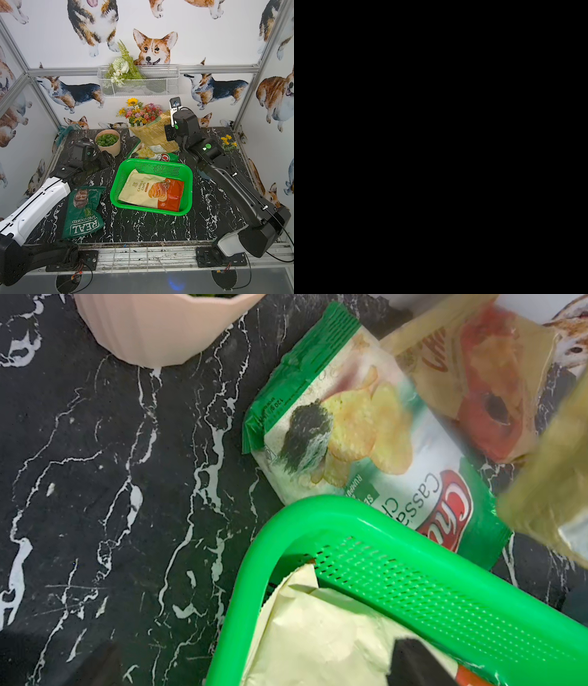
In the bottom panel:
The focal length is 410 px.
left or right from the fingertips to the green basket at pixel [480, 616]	Right.
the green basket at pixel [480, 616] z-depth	30 cm.
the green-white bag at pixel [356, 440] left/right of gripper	Right.
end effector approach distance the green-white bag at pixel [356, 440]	26 cm.
